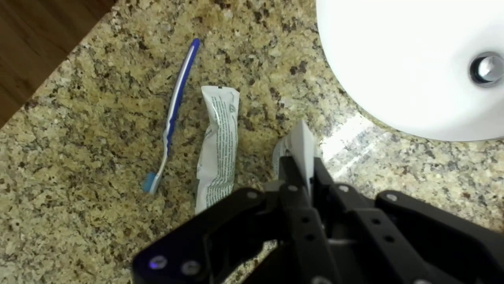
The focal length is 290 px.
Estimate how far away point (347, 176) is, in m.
0.321
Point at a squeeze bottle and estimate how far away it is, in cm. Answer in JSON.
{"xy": [302, 138], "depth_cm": 15.9}
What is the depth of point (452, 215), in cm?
10.9
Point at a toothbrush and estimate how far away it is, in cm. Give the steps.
Pixel: (177, 102)
Edge pixels: (148, 192), (198, 38)
Size in the image = √((198 − 148)² + (192 − 38)²) = 162 px
Physical size ≈ 18.5 cm
Depth = focal length × physical size / size in the image = 290 × 18.5 / 162 = 33.1 cm
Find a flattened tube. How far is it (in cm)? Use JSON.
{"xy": [218, 150], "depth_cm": 30.5}
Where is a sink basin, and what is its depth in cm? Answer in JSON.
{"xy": [386, 79], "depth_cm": 31.1}
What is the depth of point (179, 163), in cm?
34.4
